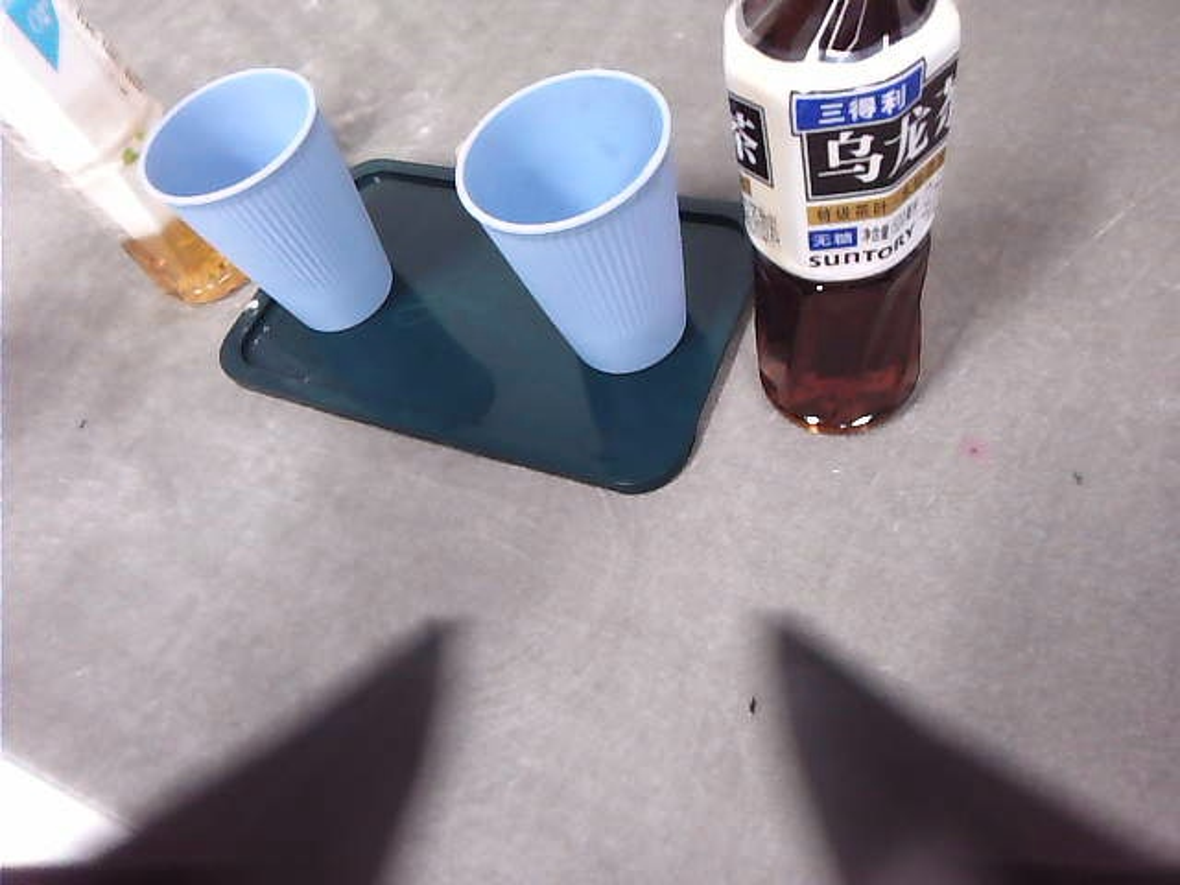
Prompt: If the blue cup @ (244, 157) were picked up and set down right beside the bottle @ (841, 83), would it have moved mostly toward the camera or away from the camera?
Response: toward the camera

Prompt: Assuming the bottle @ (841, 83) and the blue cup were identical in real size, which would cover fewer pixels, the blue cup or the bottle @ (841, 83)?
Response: the blue cup

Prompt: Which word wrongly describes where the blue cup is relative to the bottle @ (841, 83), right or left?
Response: right

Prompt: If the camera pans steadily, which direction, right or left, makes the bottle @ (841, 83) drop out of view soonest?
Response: left

